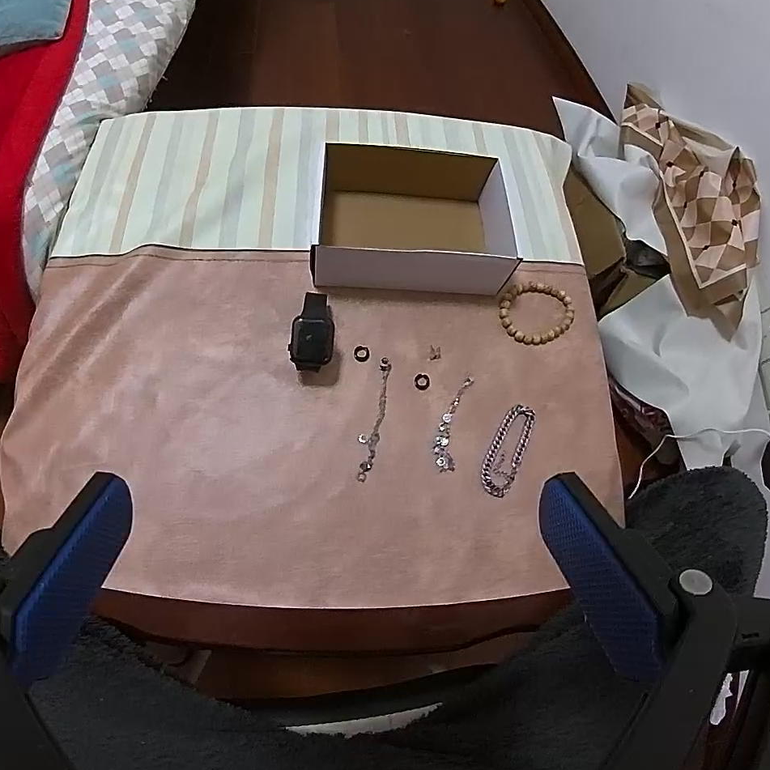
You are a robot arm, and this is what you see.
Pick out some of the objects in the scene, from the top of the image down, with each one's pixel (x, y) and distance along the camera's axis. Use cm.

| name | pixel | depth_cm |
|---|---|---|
| brown checkered bag | [707, 210] | 70.3 |
| white cardboard box | [396, 218] | 49.5 |
| black smartwatch | [311, 344] | 39.1 |
| silver charm bracelet | [444, 459] | 40.1 |
| silver charm bracelet | [495, 482] | 39.5 |

